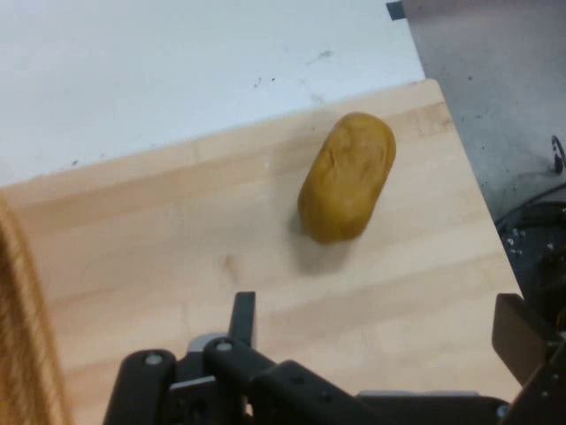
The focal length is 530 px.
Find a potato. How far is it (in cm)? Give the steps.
Pixel: (347, 177)
Edges: (317, 241), (375, 118)
Size in the image = √((375 − 317)² + (241 − 118)²) = 136 px
Actual size ≈ 9.1 cm
Depth = focal length × actual size / size in the image = 530 × 9.1 / 136 = 35.5 cm
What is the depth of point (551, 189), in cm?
113.8
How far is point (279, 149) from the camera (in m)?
0.408
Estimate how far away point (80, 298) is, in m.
0.374
